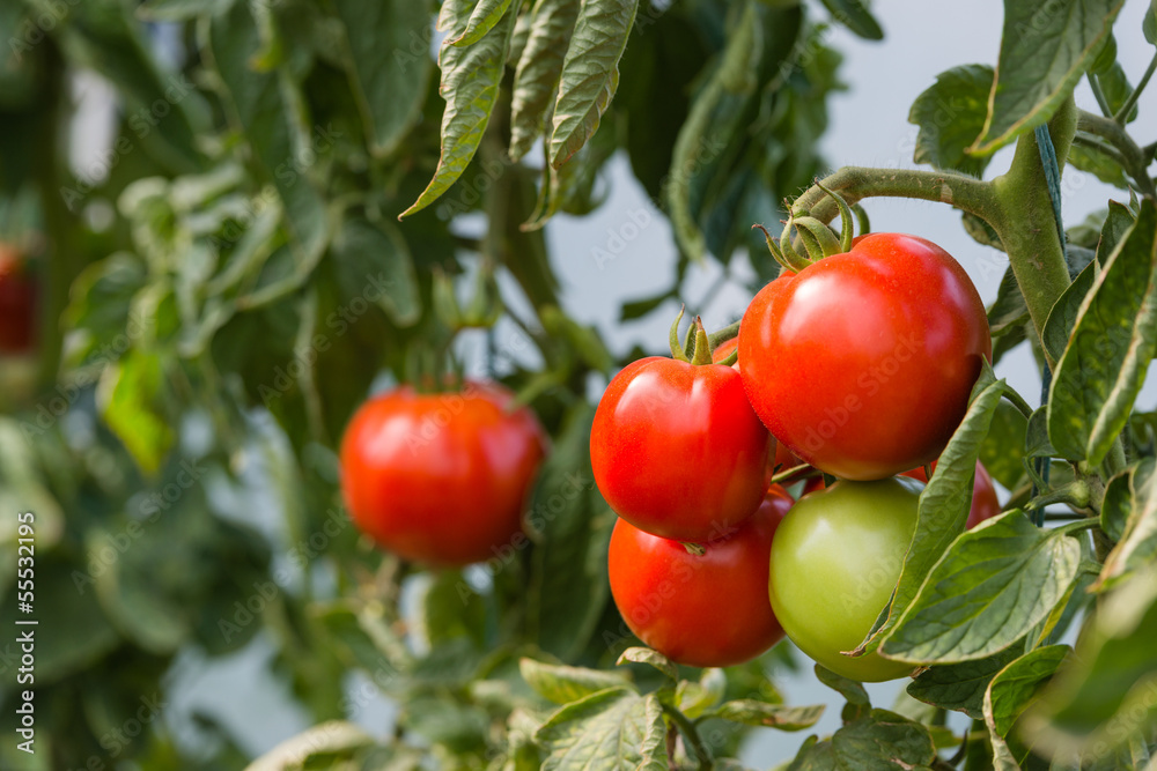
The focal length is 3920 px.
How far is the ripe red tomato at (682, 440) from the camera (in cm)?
106.9
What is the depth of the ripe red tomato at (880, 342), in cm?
104.3
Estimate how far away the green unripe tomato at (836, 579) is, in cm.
105.7
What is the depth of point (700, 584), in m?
1.10
